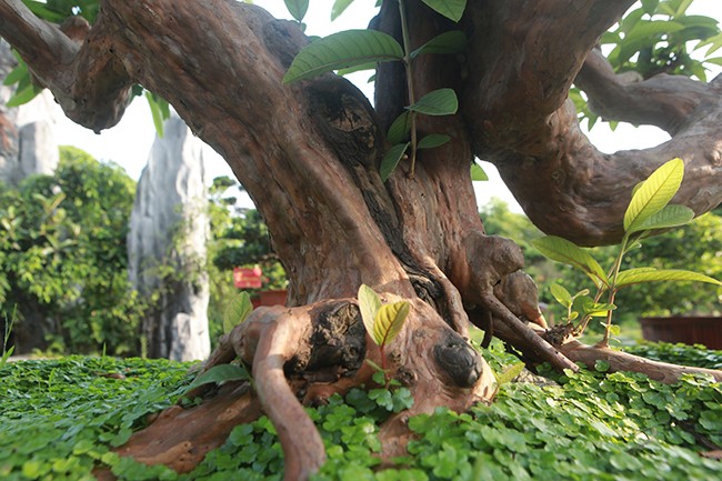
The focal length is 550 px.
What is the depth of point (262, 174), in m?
0.521
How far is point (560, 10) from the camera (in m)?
0.453
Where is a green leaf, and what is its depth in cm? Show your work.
Pixel: (342, 53)
Opposite edges: (289, 67), (397, 41)
Apparent size = √((397 - 289)² + (67 - 41)²) = 111 px
Actual size ≈ 9.4 cm
Depth = focal length · actual size / apparent size = 550 · 9.4 / 111 = 46.6 cm
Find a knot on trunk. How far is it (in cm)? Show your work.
Pixel: (459, 360)
Opposite edges: (442, 341), (475, 382)
Apparent size = √((475 - 442)² + (382 - 341)²) = 53 px
Actual size ≈ 3.7 cm
Depth = focal length · actual size / apparent size = 550 · 3.7 / 53 = 38.4 cm
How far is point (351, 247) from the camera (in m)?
0.478
